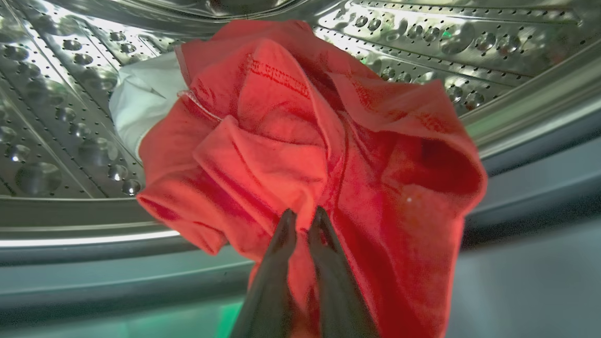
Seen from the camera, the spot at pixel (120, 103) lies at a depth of 0.201 m.
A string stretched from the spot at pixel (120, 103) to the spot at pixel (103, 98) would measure 0.022 m.
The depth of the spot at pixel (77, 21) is 0.213 m.
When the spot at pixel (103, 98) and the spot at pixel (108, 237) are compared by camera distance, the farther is the spot at pixel (103, 98).
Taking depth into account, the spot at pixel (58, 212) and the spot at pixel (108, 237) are 0.037 m apart.
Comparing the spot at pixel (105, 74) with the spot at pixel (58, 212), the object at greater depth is the spot at pixel (105, 74).
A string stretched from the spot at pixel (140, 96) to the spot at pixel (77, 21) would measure 0.099 m.
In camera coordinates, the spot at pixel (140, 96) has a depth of 0.199 m.
